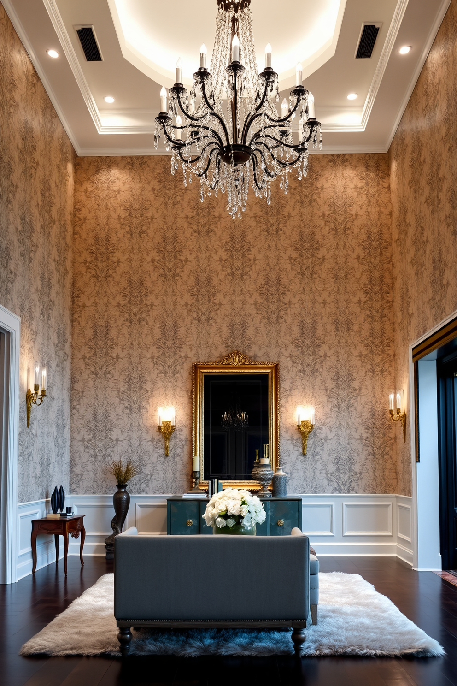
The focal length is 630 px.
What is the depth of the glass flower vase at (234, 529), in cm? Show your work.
Opposite edges: (213, 528), (256, 530)
Real size ~ 29.7 cm
Size in pixels = sqrt((256 - 213)**2 + (530 - 528)**2) = 43 px
Depth = focal length * real size / size in pixels = 630 * 29.7 / 43 = 435.1 cm
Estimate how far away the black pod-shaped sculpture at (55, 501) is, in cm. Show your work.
Opposite edges: (56, 486), (55, 513)
Real size ~ 31.1 cm
Size in pixels = sqrt((56 - 55)**2 + (513 - 486)**2) = 27 px
Depth = focal length * real size / size in pixels = 630 * 31.1 / 27 = 725.7 cm
